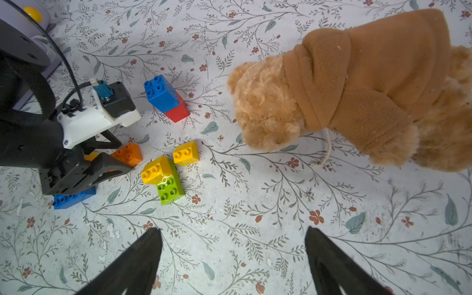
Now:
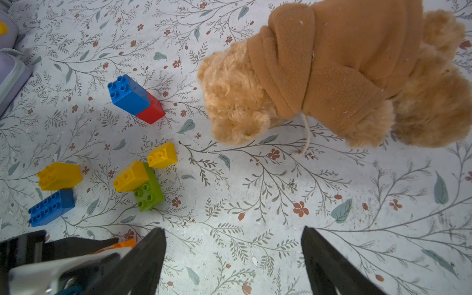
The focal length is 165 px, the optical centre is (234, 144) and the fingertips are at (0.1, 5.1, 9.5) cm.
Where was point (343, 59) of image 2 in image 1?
[374, 83]
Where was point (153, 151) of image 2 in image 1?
[177, 148]
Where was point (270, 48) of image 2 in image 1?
[307, 66]
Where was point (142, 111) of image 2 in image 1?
[171, 110]
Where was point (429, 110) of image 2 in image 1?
[447, 137]
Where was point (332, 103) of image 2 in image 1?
[362, 122]
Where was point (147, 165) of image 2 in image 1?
[172, 161]
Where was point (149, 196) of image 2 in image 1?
[172, 191]
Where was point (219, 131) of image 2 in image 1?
[251, 137]
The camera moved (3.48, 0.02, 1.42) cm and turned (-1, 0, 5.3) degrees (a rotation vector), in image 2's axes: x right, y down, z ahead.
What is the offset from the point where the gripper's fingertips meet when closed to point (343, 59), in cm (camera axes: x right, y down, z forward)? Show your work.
In image 1: (374, 83)
Lens distortion: small
Without the rotation = (374, 83) rotated by (1, 0, -5.3) degrees = (369, 67)
Shift in x = 369 - 343 = 26 px
Pixels from centre = 369 - 234 = 135 px
Depth = (focal length * move right - pixels from centre * move ahead) / shift = (165 * 3.48 - 135 * 1.42) / 26 = (574.2 - 191.7) / 26 = 382.5 / 26 = 14.7 cm
Right of the camera ≈ 9.7 cm
Down from the camera ≈ -7.1 cm
From the fingertips = (right, down, depth) - fingertips = (9.7, -7.1, 14.7) - (0.1, 5.1, 9.5) = (9.6, -12.2, 5.2) cm
Is that point where the fingertips would close? no
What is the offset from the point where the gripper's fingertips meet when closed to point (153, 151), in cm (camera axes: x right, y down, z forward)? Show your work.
In image 1: (177, 148)
Lens distortion: small
Without the rotation = (177, 148) rotated by (1, 0, -5.3) degrees = (178, 150)
Shift in x = 178 - 153 = 25 px
Pixels from centre = 178 - 234 = -56 px
Depth = (focal length * move right - pixels from centre * move ahead) / shift = (165 * 3.48 - (-56) * 1.42) / 25 = (574.2 - (-79.52)) / 25 = 653.72 / 25 = 26.1 cm
Right of the camera = (x - centre x) * depth / focal length = (153 - 234) * 26.1 / 165 = -12.8 cm
Down from the camera = (y - centre y) * depth / focal length = (151 - 144) * 26.1 / 165 = 1.1 cm
From the fingertips = (right, down, depth) - fingertips = (-12.8, 1.1, 26.1) - (0.1, 5.1, 9.5) = (-12.9, -4.0, 16.6) cm
Is that point where the fingertips would close? no
